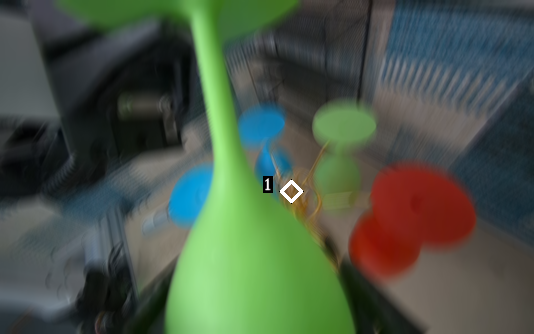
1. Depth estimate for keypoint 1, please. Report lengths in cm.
18.7 centimeters
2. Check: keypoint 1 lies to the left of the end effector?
no
